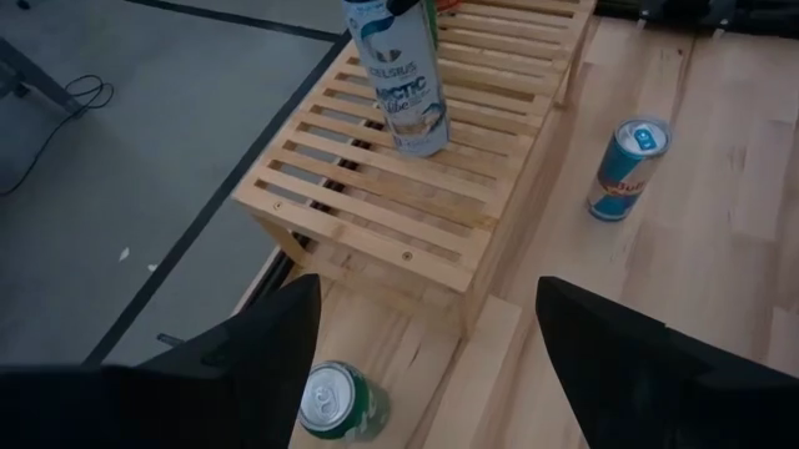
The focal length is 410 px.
Tell me the up/down offset of the white can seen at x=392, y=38 relative to the end effector's line of sight in the wrist image. No need to be exact.
0.08 meters up

Would moving the gripper 0.3 meters in its pointing direction leave it still before the white can? Reply YES or NO.
NO

In this picture, the white can is left of the gripper or right?
left

